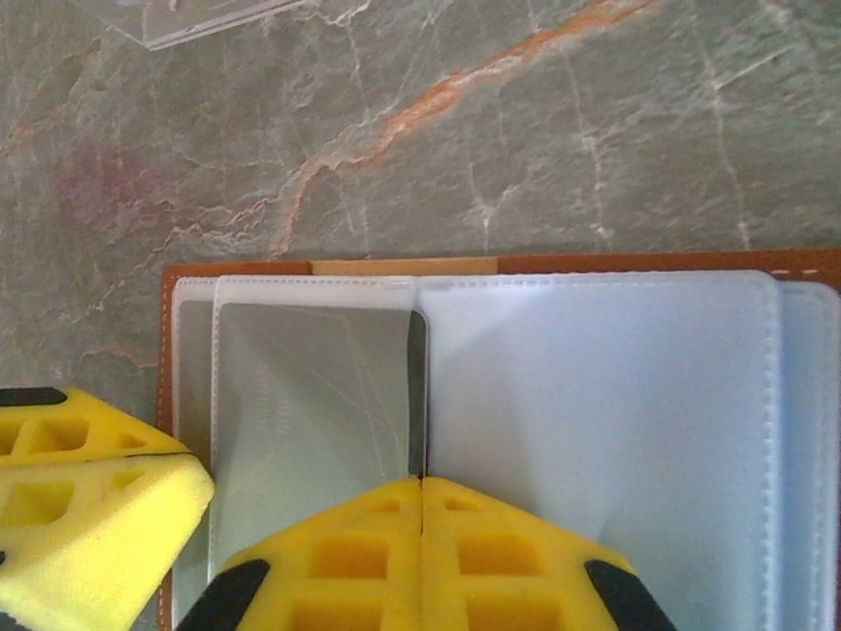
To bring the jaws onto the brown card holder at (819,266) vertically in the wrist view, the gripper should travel 0.049m up.
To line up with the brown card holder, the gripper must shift right.
